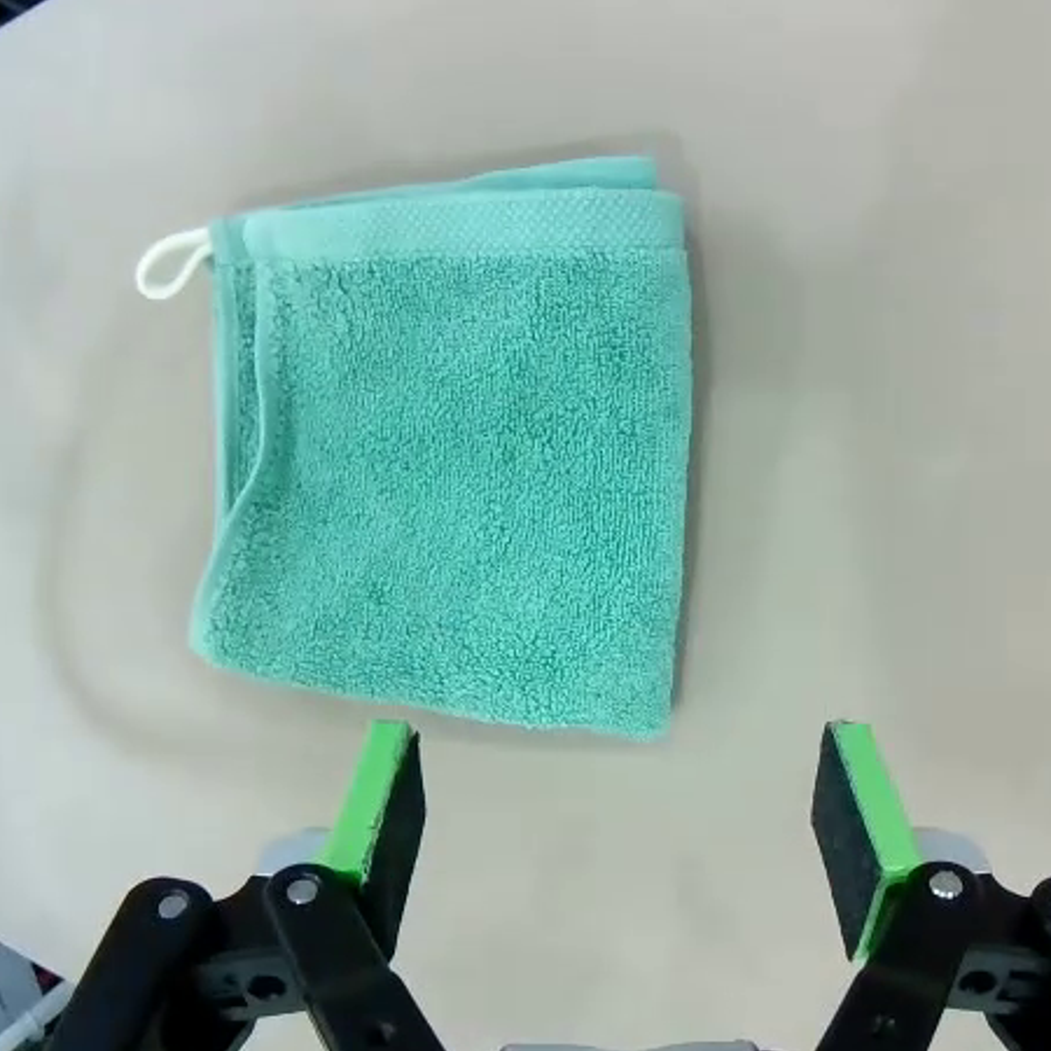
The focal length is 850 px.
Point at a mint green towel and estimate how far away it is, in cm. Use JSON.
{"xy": [451, 360], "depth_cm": 26.6}
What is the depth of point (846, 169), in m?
0.236
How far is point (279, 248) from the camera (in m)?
0.270
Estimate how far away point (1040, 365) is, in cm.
23.1
